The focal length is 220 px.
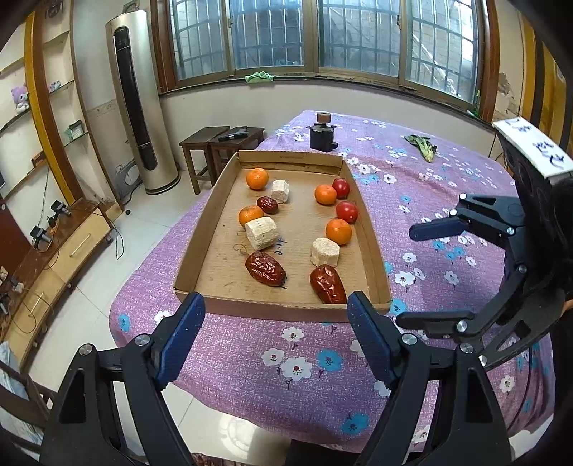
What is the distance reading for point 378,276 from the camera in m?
0.214

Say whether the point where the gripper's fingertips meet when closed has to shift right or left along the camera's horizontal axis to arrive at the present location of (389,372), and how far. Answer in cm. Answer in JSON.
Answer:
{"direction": "right", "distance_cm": 4.1}

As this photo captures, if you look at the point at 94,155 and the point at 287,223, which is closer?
the point at 287,223

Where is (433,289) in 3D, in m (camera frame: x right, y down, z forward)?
(0.196, 0.068, 0.216)

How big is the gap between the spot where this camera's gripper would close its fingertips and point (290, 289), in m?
0.102

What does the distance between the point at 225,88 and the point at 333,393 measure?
1831 mm

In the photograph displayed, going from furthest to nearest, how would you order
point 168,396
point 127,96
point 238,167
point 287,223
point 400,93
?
1. point 127,96
2. point 400,93
3. point 168,396
4. point 238,167
5. point 287,223

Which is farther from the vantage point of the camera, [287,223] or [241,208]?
[241,208]

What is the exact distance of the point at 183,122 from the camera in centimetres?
170.2

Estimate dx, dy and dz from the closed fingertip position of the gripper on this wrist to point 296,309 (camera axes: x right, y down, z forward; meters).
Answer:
(0.018, 0.028, 0.048)

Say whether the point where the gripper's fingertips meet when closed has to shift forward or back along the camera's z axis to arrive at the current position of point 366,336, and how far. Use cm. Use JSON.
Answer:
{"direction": "back", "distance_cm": 4.6}

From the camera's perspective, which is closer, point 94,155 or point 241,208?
point 241,208

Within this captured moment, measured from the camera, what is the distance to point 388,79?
1076 mm

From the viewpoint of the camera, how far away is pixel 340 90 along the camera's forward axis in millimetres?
1176

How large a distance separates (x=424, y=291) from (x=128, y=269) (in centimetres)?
154.1

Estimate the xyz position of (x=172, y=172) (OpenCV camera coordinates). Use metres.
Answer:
(-0.973, -0.586, 1.868)

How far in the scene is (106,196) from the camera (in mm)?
1584

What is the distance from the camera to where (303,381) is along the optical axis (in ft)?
0.520

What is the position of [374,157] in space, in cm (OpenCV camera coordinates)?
(24.0, -18.8, 47.4)

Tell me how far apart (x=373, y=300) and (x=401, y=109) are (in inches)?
56.92

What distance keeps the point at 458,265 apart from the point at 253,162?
0.396 meters

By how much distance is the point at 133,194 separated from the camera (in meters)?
1.884

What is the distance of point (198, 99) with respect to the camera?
1513mm

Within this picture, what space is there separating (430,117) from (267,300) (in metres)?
1.559

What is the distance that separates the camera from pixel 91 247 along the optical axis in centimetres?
118.9

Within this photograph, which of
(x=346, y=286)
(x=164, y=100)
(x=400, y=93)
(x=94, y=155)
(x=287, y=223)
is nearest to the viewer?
(x=346, y=286)

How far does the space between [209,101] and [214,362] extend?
6.104ft
